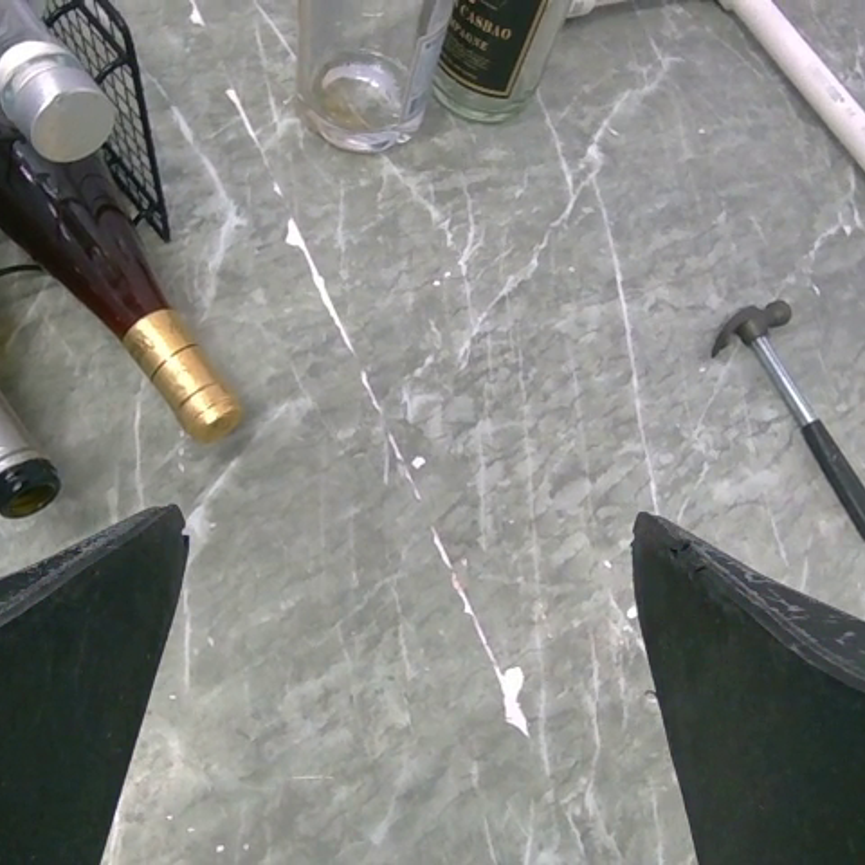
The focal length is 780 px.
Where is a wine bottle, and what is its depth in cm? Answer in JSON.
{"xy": [54, 202], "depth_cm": 37.9}
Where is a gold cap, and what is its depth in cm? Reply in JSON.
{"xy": [166, 352], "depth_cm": 36.7}
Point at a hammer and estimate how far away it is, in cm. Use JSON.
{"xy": [750, 325], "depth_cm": 50.8}
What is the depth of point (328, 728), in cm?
36.6
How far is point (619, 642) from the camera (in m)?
0.414
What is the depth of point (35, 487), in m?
0.325
